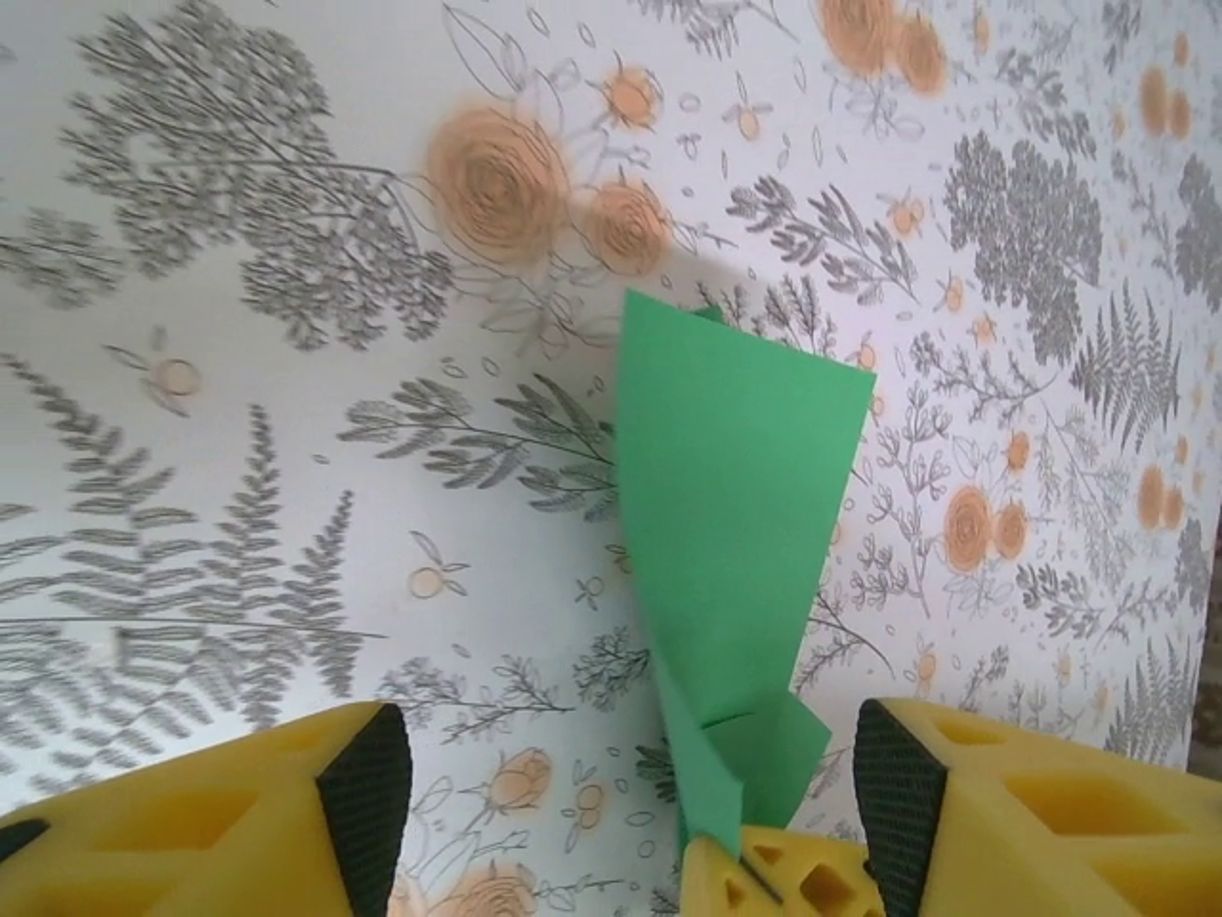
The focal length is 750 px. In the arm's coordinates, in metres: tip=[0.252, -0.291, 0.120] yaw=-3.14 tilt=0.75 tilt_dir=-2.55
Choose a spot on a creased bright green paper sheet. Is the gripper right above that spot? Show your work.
Creased bright green paper sheet: at (739, 425)
Going straight down, the gripper lands at: (356, 586)
Offset right in the picture ≈ 0.078 m
Offset up in the picture ≈ 0.037 m
Picture right, in the arm's axes = (cos(yaw), sin(yaw)) = (cos(-3.14), sin(-3.14)) = (-1.000, -0.002)
Picture up, in the arm's axes = (-sin(yaw), cos(yaw)) = (0.002, -1.000)
Move = offset right × picture right + offset up × picture up = 0.078 × (-1.000, -0.002) + 0.037 × (0.002, -1.000) = (-0.078, -0.037) m
Target = tip + move = (0.252, -0.291) + (-0.078, -0.037) = (0.174, -0.328) m
Length of the move = √((-0.078)² + (-0.037)²) = 0.086 m
Lined up (within 0.02 m)? 0.086 ≥ 0.02, so no
